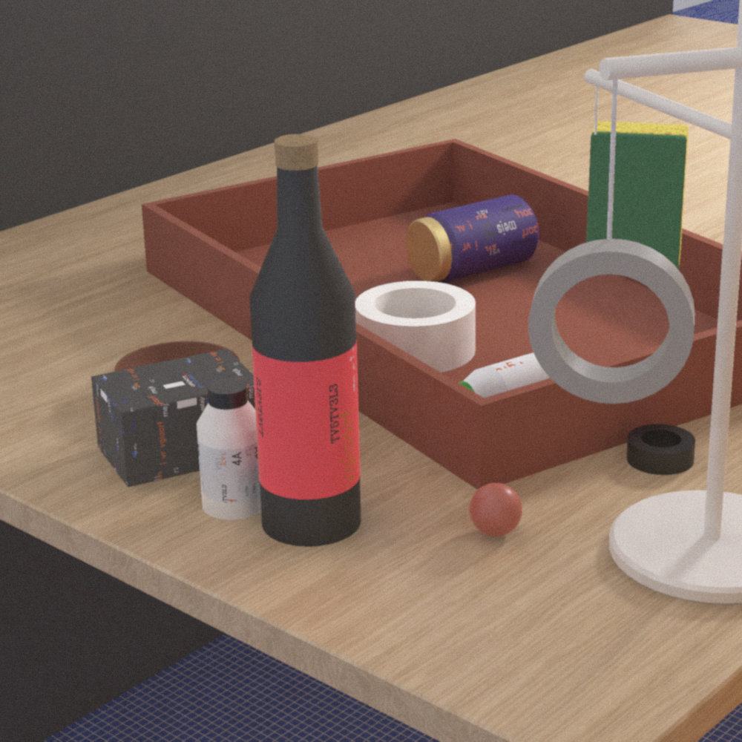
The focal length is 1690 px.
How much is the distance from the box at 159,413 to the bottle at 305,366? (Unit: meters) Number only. 0.19
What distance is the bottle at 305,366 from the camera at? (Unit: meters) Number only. 1.20
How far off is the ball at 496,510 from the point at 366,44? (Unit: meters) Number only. 1.20
